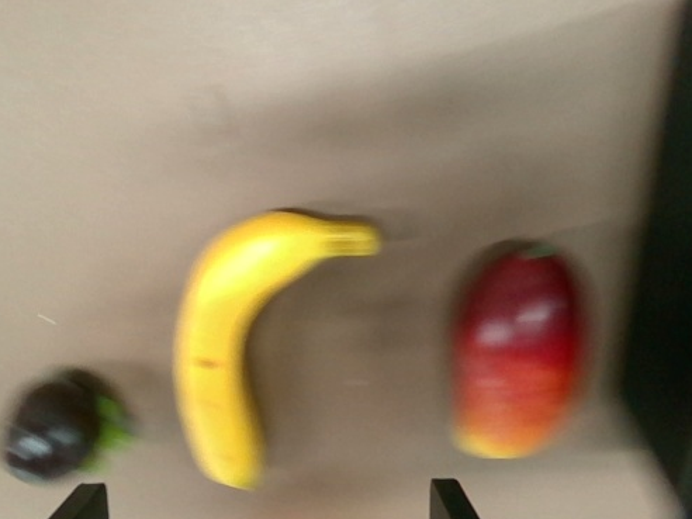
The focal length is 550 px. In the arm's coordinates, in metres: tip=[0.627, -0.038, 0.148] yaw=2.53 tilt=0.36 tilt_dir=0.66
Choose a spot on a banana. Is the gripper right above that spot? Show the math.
Banana: at (266, 252)
Where the gripper would land: (318, 283)
Gap right in the image ≈ -0.023 m
Gap up in the image ≈ 0.031 m
Image right, in the arm's axes = (cos(yaw), sin(yaw)) = (cos(2.53), sin(2.53)) = (-0.819, 0.574)
Image up, in the arm's axes = (-sin(yaw), cos(yaw)) = (-0.574, -0.819)
Move = gap right × image right + gap up × image up = -0.023 × (-0.819, 0.574) + 0.031 × (-0.574, -0.819) = (0.001, -0.039) m
Target = tip + move = (0.627, -0.038) + (0.001, -0.039) = (0.628, -0.077) m
Distance to move = √(0.001² + (-0.039)²) = 0.039 m
Lined up (within 0.02 m)? 0.039 ≥ 0.02, so no
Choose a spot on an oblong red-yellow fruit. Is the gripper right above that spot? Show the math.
Oblong red-yellow fruit: at (519, 322)
Where the gripper would land: (318, 283)
Gap right in the image ≈ 0.096 m
Gap up in the image ≈ 0.006 m, after correcting for the viewing angle (in raw pixels, the point is below the landing spot)
Image right, in the arm's axes = (cos(yaw), sin(yaw)) = (cos(2.53), sin(2.53)) = (-0.819, 0.574)
Image up, in the arm's axes = (-sin(yaw), cos(yaw)) = (-0.574, -0.819)
Move = gap right × image right + gap up × image up = 0.096 × (-0.819, 0.574) + 0.006 × (-0.574, -0.819) = (-0.082, 0.050) m
Target = tip + move = (0.627, -0.038) + (-0.082, 0.050) = (0.545, 0.012) m
Distance to move = √((-0.082)² + 0.050²) = 0.096 m
Lined up (within 0.02 m)? 0.096 ≥ 0.02, so no
